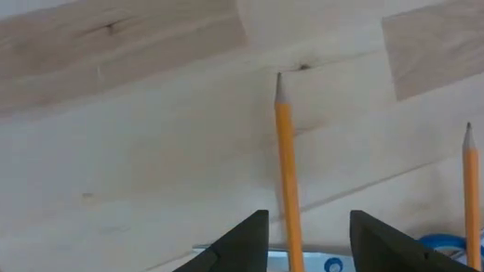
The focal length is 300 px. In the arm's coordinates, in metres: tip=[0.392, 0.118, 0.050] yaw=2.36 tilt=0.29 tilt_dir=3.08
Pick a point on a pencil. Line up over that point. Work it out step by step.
Pencil: at (283, 107)
Where the gripper would land: (275, 182)
Offset right in the picture ≈ 0.004 m
Offset up in the picture ≈ 0.042 m
Picture right, in the arm's axes = (cos(yaw), sin(yaw)) = (cos(2.36), sin(2.36)) = (-0.710, 0.704)
Picture up, in the arm's axes = (-sin(yaw), cos(yaw)) = (-0.704, -0.710)
Move = offset right * picture right + offset up * picture up = 0.004 * (-0.710, 0.704) + 0.042 * (-0.704, -0.710) = (-0.032, -0.027) m
Target = tip + move = (0.392, 0.118) + (-0.032, -0.027) = (0.360, 0.091) m
Length of the move = sqrt((-0.032)^2 + (-0.027)^2) = 0.042 m
Already lined up (within 0.02 m)? 0.042 >= 0.02, so no
